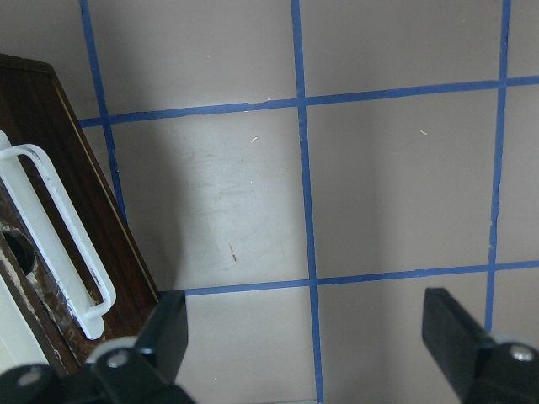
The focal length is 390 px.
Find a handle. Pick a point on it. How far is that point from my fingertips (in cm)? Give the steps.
Where the fingertips would meet: at (304, 296), depth ≈ 15.9 cm
Handle: at (85, 310), depth ≈ 35.4 cm
Forward = object depth - fingertip depth = 35.4 - 15.9 = 19.5 cm
Right of the fingertips ≈ -18.3 cm
Down from the fingertips ≈ 6.1 cm
Distance = sqrt(forward^2 + right^2 + down^2) = sqrt(19.5^2 + (-18.3)^2 + 6.1^2) = 27.4 cm
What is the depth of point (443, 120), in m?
0.472
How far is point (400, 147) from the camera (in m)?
0.480
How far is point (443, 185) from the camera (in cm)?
49.2
